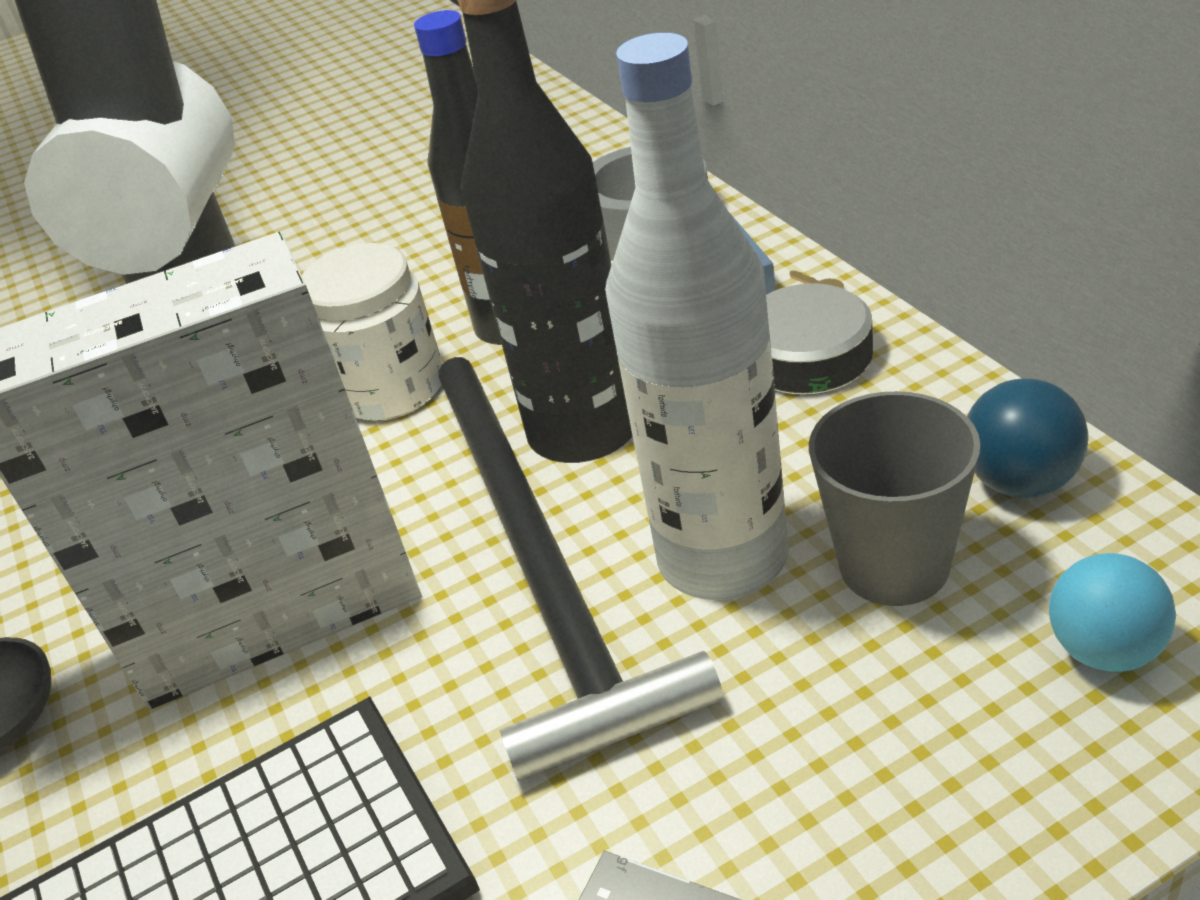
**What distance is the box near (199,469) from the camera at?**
Roughly 615 mm from the viewpoint.

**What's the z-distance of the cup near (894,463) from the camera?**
676 mm from the camera.

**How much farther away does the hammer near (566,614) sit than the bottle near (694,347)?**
The gap is 87 mm.

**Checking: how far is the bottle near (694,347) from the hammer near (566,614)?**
Close to 172 mm.

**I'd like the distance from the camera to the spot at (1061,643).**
The depth is 599 mm.

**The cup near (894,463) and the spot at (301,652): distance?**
Roughly 348 mm in a straight line.

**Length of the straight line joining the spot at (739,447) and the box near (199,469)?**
roughly 268 mm

